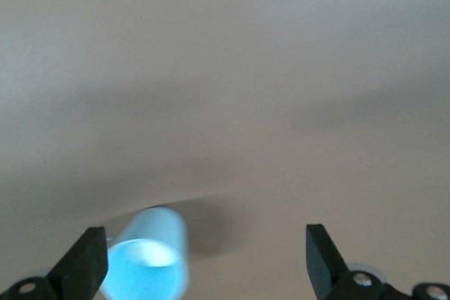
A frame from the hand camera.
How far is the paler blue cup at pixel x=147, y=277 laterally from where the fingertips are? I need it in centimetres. left: 7
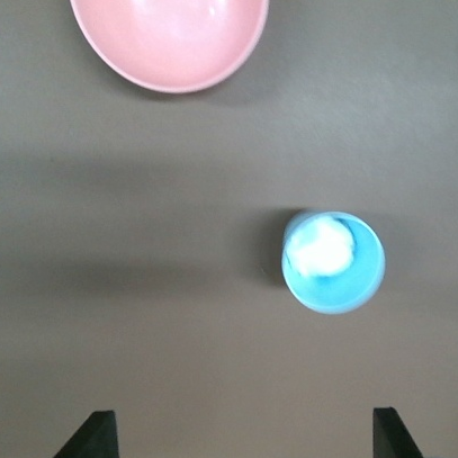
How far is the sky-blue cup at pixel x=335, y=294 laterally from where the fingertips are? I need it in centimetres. right: 6
